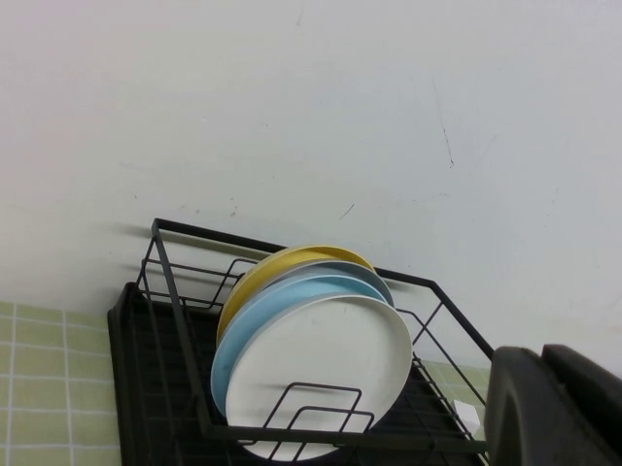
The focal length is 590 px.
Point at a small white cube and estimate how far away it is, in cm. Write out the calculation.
Position in the image: (467, 413)
Edges: (461, 402), (476, 431)
Apparent size = √((476 - 461)² + (431 - 402)²) = 33 px
Physical size ≈ 4.8 cm
Distance from the camera = focal length · physical size / apparent size = 590 · 4.8 / 33 = 85.8 cm
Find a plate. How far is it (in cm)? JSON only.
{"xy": [333, 340], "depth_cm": 59.9}
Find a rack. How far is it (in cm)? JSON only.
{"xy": [162, 330], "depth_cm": 68.9}
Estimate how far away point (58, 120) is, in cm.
60.2
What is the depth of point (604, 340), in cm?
111.8
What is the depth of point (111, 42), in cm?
57.3
